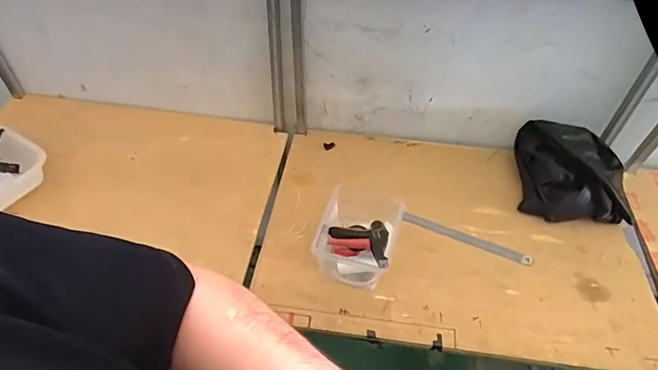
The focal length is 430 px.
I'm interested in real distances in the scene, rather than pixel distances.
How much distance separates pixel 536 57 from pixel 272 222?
30.60 inches

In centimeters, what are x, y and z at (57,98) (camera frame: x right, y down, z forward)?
(-78.6, -25.0, 124.4)

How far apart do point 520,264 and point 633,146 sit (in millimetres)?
486

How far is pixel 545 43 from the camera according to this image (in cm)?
103.8

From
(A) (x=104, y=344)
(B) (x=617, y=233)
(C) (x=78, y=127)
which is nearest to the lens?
(A) (x=104, y=344)

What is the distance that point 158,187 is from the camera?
3.658ft

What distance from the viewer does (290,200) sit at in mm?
1112

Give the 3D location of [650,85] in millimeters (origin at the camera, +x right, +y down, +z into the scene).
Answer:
(774, -239, 1036)

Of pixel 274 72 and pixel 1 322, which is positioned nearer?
pixel 1 322

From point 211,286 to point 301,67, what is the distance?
0.88 m

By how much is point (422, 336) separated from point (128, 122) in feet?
3.23

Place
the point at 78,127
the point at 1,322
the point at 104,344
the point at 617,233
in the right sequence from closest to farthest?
the point at 1,322
the point at 104,344
the point at 617,233
the point at 78,127

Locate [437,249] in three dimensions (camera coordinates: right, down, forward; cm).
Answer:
(25.0, 14.8, 99.1)

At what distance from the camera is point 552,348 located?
0.86 m

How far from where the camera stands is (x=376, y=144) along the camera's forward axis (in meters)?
1.24

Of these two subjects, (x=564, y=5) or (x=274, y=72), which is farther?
(x=274, y=72)

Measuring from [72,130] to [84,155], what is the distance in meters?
0.08

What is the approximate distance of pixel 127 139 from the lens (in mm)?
1184

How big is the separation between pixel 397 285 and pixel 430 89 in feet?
1.82

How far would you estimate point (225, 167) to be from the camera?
45.40 inches

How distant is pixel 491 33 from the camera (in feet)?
3.36

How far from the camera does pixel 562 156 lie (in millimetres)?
1016
